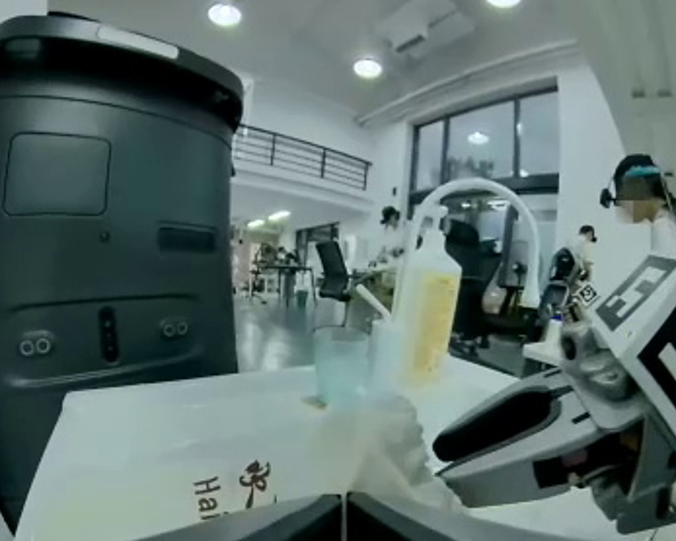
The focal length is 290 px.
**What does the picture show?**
A wide-angle view of a white tabletop with a bottle and a cup, a large dark machine on the left, a gripper on the right, and people and office furniture in a bright, high-ceilinged room behind.

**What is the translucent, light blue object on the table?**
It looks like a plastic cup.

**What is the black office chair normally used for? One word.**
Sitting

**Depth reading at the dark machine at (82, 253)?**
approx. 0.37 metres

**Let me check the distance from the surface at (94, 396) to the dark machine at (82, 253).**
approx. 0.22 metres

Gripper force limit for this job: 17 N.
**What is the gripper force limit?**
17 N

